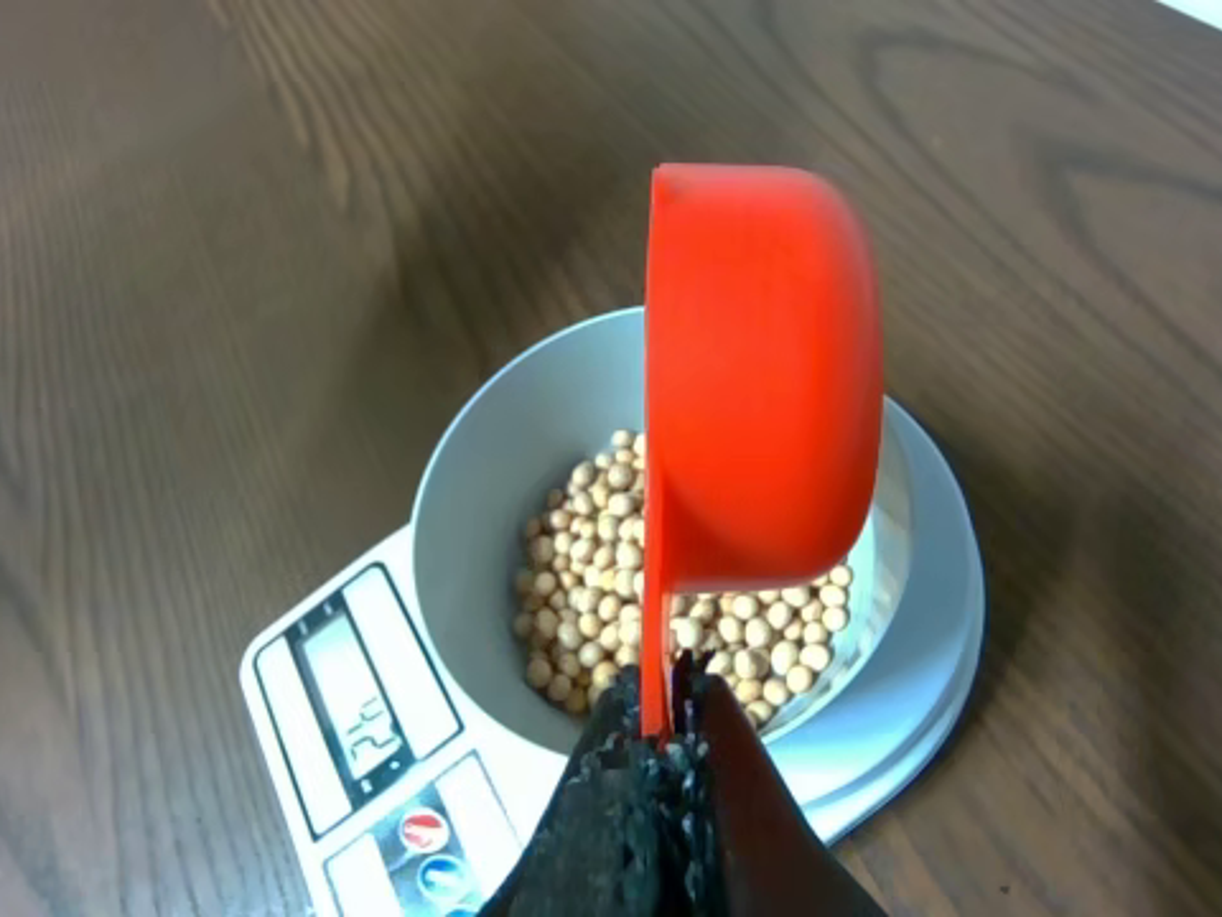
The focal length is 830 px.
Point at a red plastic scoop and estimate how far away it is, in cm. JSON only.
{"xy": [759, 284], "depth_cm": 9.8}
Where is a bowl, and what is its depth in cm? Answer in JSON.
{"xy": [538, 419], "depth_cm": 23.3}
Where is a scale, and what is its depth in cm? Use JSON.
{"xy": [413, 788], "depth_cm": 23.7}
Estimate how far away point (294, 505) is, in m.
0.321
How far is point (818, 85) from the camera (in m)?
0.383
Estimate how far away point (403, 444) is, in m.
0.325
